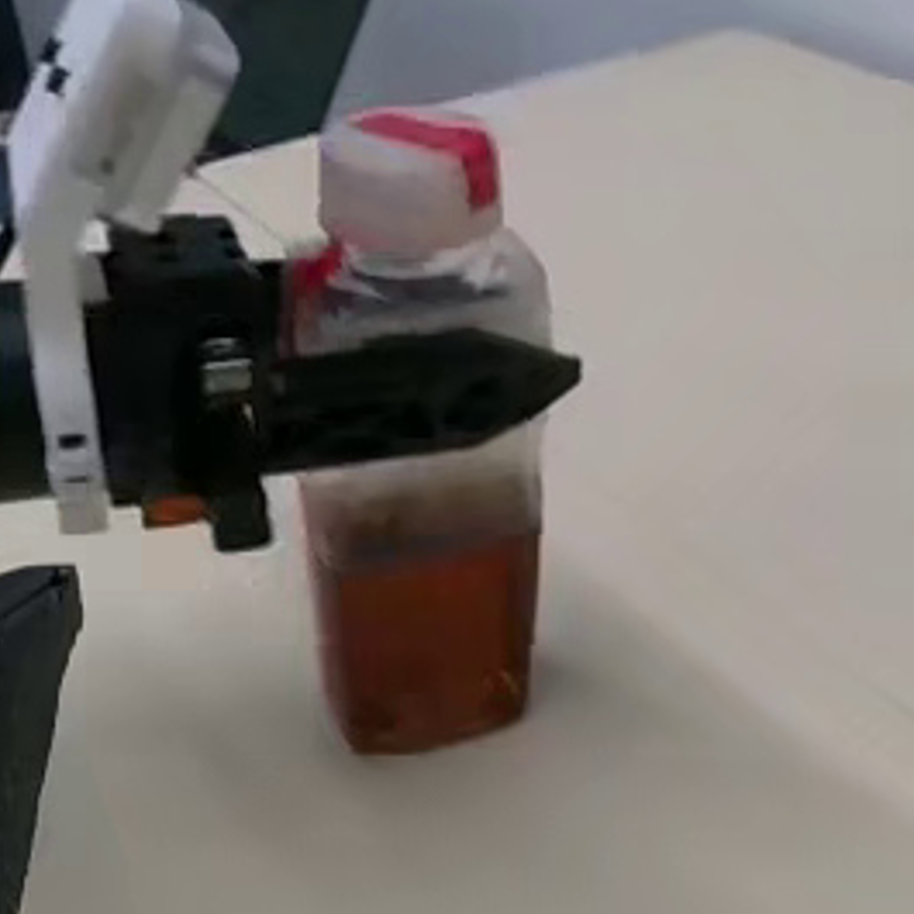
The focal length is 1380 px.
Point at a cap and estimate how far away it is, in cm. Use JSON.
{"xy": [405, 177], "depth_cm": 27.9}
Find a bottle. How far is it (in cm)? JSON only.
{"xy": [429, 539], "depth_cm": 32.3}
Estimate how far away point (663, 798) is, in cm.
35.1
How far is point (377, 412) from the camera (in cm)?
29.2
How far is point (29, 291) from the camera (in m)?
0.267
